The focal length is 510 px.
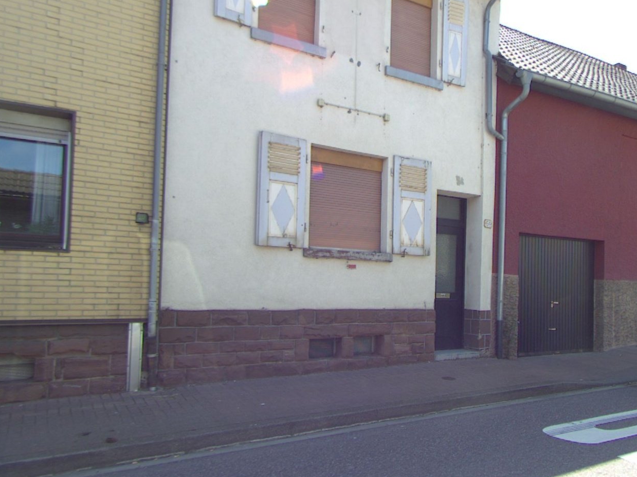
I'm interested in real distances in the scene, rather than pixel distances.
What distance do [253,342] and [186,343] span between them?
0.84 meters

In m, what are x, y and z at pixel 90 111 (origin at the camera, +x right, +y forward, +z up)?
(-2.48, 5.70, 1.32)

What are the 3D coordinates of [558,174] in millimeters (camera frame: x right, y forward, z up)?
(4536, 9419, 1162)

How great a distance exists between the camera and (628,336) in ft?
33.8

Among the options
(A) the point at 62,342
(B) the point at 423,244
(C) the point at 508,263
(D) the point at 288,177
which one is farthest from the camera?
(C) the point at 508,263

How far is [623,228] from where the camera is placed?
1040cm

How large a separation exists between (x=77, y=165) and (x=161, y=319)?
187 cm

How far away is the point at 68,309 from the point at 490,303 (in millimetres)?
6326

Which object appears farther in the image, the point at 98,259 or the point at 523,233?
the point at 523,233

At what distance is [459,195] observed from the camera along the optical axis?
28.6ft

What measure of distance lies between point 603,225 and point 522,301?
8.37 ft

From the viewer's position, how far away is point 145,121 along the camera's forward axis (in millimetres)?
6005

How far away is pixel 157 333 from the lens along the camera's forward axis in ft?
19.4

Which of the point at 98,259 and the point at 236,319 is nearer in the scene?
the point at 98,259

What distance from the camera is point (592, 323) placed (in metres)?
10.0

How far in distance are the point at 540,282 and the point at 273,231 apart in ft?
18.4

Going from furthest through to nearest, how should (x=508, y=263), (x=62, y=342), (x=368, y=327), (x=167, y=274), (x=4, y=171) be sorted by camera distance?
(x=4, y=171), (x=508, y=263), (x=368, y=327), (x=167, y=274), (x=62, y=342)

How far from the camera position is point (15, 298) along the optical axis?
5.27 m

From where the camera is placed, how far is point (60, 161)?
5.81 meters

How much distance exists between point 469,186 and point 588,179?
3183mm

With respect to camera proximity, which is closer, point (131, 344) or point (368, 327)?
point (131, 344)

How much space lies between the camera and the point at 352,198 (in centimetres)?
751

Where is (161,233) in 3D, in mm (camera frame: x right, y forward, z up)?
(-1865, 6108, 46)
